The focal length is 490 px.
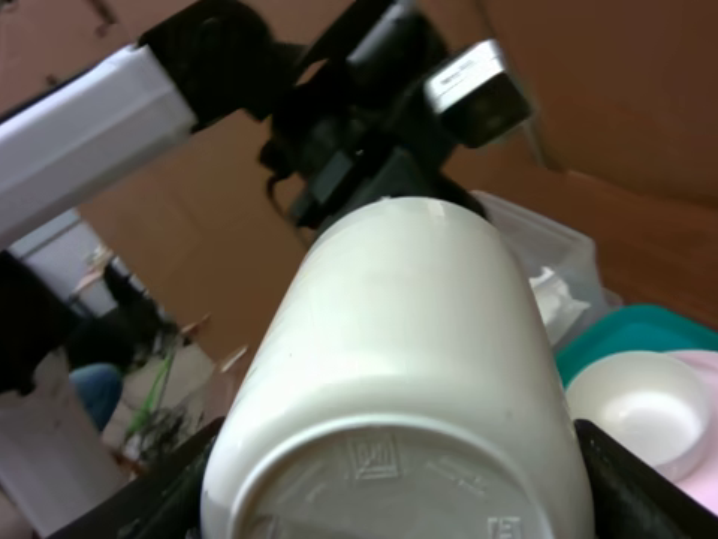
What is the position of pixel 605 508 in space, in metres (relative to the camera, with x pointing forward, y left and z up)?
(0.069, -0.037, -0.036)

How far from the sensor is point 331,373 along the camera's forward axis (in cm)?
6.6

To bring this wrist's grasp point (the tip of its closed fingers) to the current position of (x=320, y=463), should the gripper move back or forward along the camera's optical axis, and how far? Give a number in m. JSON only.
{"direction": "back", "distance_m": 0.031}

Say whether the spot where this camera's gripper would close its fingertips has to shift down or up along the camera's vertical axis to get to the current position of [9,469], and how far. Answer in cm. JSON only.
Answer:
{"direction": "down", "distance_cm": 10.6}

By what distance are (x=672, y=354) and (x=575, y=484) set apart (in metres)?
0.468

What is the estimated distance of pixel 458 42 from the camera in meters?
0.866

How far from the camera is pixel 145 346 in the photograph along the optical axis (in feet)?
11.054

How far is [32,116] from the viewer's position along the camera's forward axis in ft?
0.903

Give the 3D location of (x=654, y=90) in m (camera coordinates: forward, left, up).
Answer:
(0.557, -0.360, 0.218)

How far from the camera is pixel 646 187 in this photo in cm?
67.6

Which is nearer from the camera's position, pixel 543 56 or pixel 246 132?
pixel 543 56

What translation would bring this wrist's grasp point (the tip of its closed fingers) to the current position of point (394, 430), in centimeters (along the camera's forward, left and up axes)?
(-3.4, 0.3, 1.4)

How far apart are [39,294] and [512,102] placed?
349 mm

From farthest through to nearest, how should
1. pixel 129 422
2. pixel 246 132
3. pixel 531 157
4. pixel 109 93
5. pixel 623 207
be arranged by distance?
pixel 129 422 → pixel 531 157 → pixel 246 132 → pixel 623 207 → pixel 109 93

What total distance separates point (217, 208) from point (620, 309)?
69.3 cm

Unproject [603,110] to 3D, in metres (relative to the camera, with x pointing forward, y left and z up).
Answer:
(0.661, -0.350, 0.228)

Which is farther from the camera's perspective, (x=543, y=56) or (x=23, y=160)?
(x=543, y=56)

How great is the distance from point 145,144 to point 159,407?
2.928 m

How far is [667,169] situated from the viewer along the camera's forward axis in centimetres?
61.5

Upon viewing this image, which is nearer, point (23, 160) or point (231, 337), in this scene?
point (23, 160)

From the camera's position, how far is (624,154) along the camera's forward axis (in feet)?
2.225

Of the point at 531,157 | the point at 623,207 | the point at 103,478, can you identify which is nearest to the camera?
the point at 103,478

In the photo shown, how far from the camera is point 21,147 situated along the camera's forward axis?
28.0cm

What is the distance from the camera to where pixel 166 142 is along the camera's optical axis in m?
0.291

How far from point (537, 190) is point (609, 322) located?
1.352 ft

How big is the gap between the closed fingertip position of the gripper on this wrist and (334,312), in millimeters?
34

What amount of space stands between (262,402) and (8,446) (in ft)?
1.242
